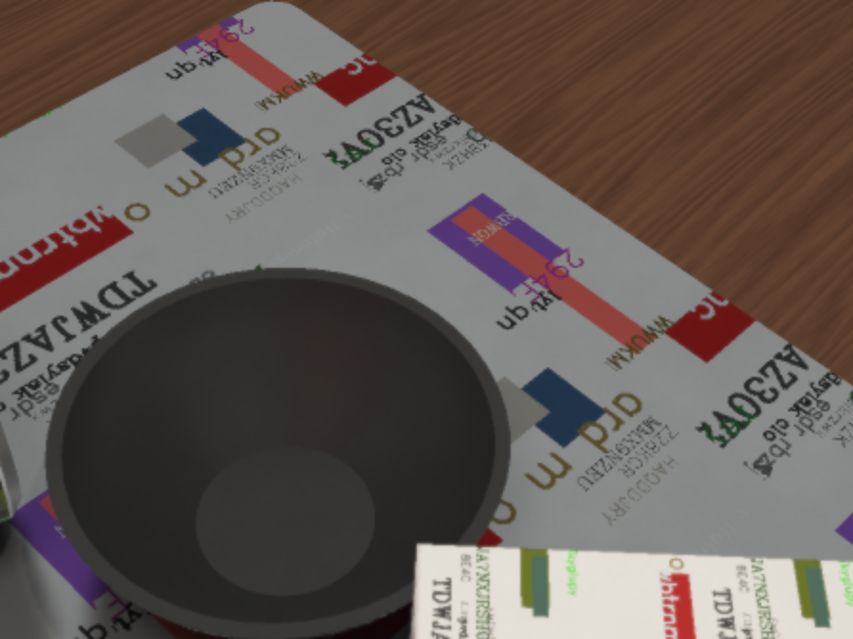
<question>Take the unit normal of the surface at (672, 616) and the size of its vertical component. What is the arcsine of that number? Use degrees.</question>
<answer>90°</answer>
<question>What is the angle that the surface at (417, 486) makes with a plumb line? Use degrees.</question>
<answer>42°</answer>
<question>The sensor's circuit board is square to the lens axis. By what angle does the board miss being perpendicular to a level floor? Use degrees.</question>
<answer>48°</answer>
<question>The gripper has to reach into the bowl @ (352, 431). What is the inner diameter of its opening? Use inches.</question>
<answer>4.7 inches</answer>
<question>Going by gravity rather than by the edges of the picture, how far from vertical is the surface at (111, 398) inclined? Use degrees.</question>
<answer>34°</answer>
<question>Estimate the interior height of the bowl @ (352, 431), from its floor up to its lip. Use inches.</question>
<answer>1.6 inches</answer>
